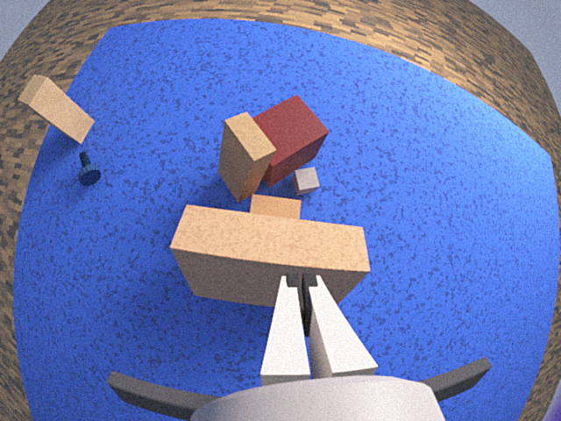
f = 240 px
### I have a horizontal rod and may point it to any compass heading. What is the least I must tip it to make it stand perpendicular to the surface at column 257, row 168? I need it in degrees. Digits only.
0

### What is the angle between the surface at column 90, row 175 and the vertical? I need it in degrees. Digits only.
1

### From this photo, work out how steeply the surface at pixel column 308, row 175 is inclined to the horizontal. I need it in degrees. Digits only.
0

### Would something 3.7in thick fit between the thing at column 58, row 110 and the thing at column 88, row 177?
no

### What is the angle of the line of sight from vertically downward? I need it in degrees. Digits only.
11

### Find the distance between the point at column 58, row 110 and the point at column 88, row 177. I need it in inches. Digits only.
4.8

